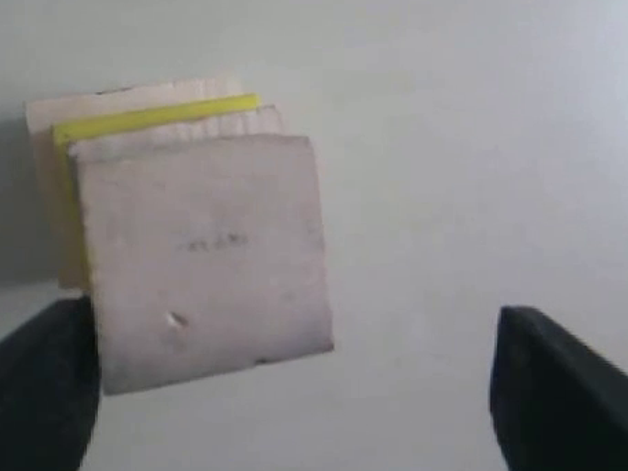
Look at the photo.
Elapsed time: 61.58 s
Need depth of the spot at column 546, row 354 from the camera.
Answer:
About 10.2 cm.
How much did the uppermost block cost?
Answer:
Can't tell from the photo.
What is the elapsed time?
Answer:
61.58 seconds
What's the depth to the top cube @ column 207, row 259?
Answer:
Estimated at 11.3 cm.
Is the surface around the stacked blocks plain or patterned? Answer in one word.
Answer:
Plain
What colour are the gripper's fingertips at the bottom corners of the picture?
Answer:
The gripper's fingertips are black.
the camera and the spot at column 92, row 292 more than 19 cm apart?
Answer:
no
